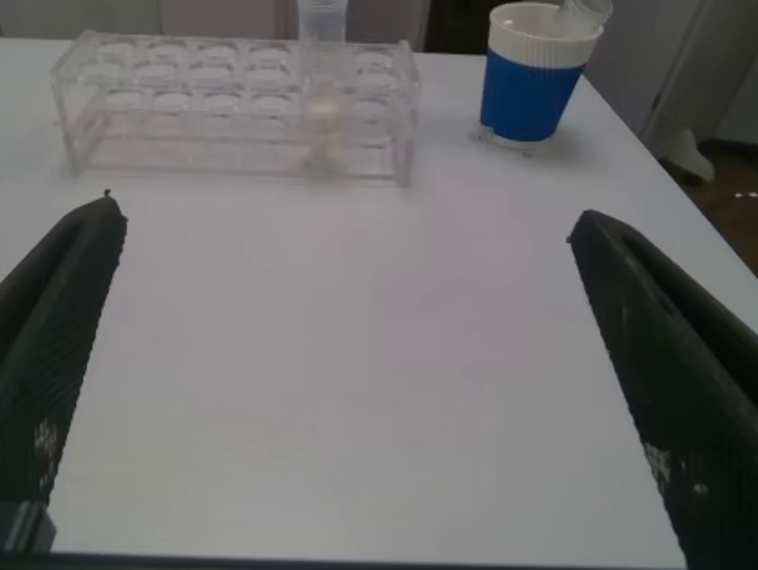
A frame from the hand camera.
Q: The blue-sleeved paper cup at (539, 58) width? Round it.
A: Roughly 7 cm.
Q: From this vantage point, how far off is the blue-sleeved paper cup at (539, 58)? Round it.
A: 40 cm or so.
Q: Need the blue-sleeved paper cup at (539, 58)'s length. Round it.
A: 11 cm or so.
